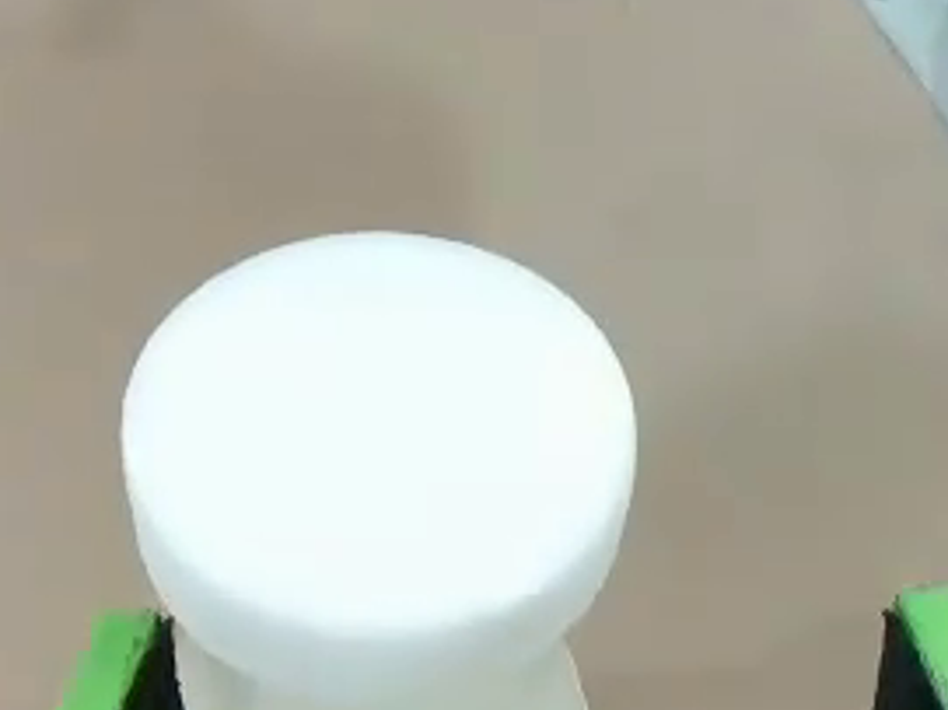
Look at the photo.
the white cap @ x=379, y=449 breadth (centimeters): 5
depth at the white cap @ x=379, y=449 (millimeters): 120
